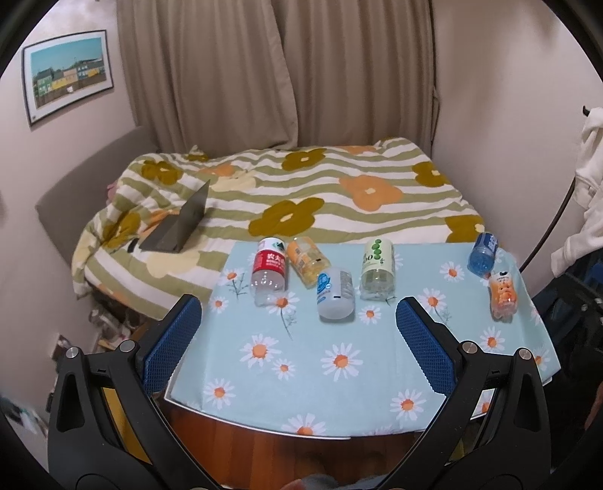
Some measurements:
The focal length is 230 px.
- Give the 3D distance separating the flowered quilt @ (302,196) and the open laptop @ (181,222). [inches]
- I'd say 20.3 in.
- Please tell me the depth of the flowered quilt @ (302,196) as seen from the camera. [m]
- About 1.011 m from the camera.
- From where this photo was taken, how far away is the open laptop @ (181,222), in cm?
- I'd say 77.8 cm.
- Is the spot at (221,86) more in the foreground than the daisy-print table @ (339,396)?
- no
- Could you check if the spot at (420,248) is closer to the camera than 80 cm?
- yes
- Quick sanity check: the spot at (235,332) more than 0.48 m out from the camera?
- no
